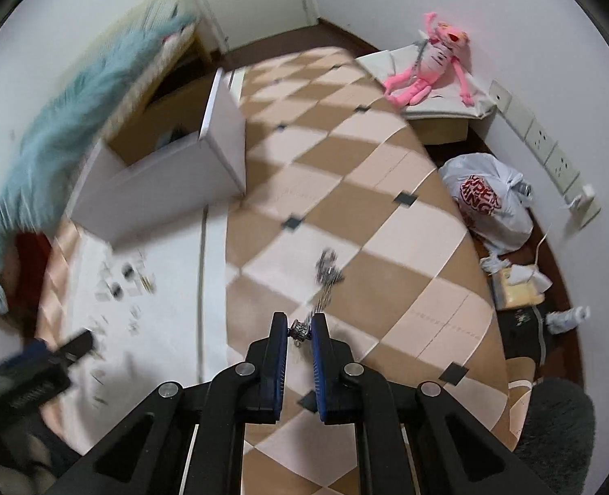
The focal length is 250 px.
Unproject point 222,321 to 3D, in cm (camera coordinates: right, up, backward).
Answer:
(-5.6, -5.0, -15.9)

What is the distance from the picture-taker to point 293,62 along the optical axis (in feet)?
1.022

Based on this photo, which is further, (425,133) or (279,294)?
(425,133)

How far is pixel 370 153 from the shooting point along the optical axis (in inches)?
7.58

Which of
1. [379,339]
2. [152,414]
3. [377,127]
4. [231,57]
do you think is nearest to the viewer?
[152,414]

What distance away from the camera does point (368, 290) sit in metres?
0.146

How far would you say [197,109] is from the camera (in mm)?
226

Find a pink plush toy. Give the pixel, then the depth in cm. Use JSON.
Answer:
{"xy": [434, 61], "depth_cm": 51.5}

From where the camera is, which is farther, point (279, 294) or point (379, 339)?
point (279, 294)

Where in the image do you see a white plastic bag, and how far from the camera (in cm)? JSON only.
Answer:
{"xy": [487, 204], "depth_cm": 42.9}

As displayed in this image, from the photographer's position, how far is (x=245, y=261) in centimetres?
17.4

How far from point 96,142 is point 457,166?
0.990m

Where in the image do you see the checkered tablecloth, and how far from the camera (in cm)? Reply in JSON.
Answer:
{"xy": [382, 208], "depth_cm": 16.8}

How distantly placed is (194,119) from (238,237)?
16.4 cm

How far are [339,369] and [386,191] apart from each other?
0.439 feet

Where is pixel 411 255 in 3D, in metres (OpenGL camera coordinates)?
(0.068, -0.005, -0.149)

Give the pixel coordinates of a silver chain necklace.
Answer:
[328, 275]

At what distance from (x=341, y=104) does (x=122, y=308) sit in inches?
11.74

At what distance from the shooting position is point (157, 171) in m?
0.157

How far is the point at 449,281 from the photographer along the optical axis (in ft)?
0.443

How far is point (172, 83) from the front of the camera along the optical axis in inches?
65.29
